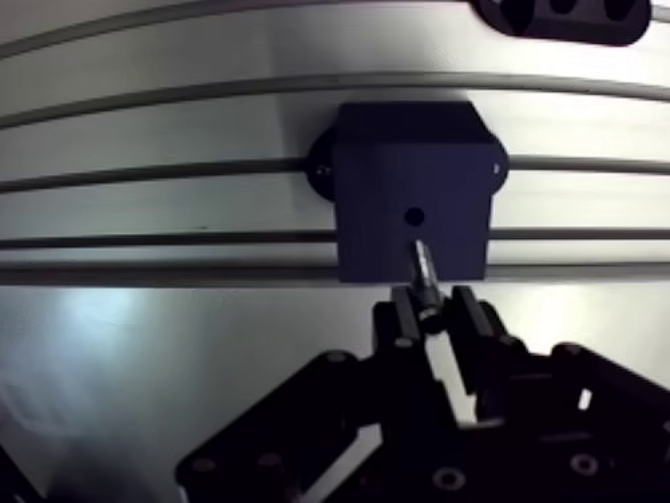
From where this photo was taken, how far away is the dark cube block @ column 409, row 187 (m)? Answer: 0.23
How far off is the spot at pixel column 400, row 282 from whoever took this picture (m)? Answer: 0.26
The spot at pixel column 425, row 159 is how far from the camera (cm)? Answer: 22
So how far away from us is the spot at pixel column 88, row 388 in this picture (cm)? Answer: 42
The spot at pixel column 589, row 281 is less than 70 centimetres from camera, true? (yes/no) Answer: Yes.
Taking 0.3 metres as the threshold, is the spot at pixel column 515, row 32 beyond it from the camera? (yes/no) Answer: No.
